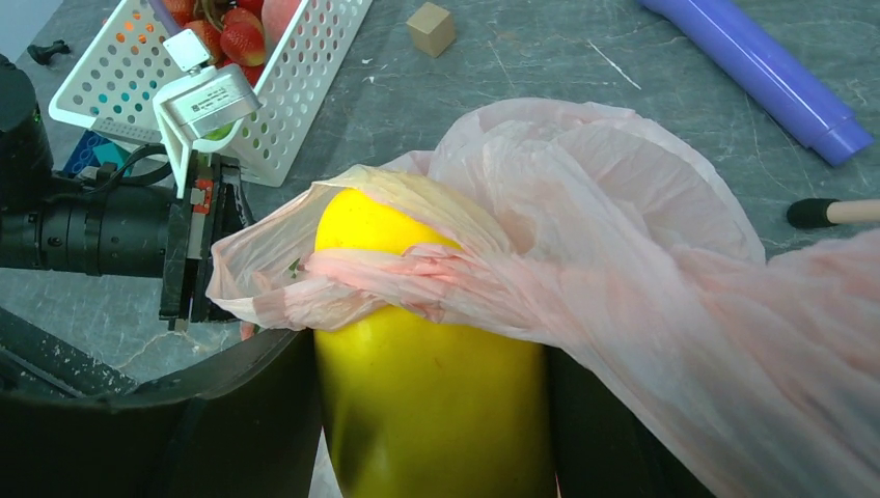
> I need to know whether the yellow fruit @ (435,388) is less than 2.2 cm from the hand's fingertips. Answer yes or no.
no
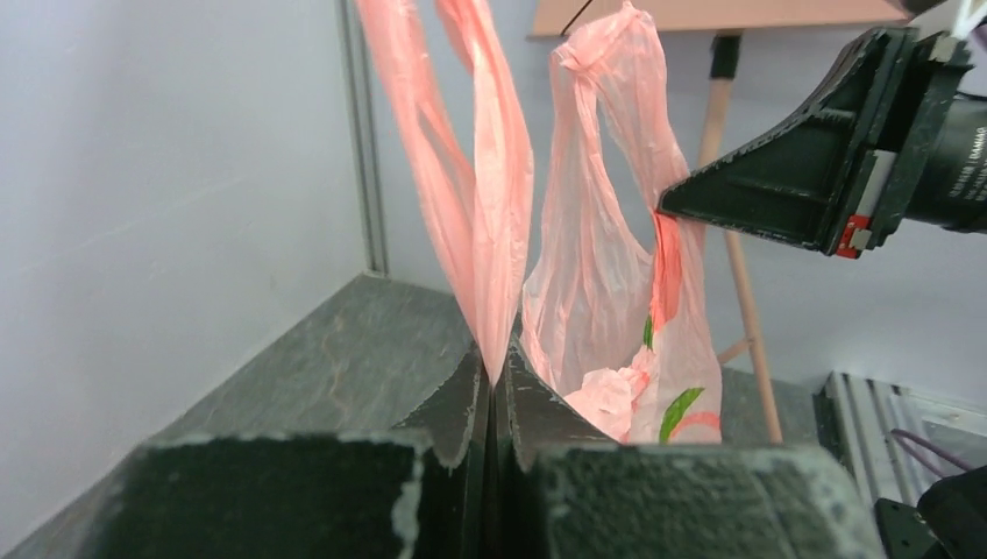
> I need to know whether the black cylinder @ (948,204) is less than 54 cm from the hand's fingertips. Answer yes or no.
yes
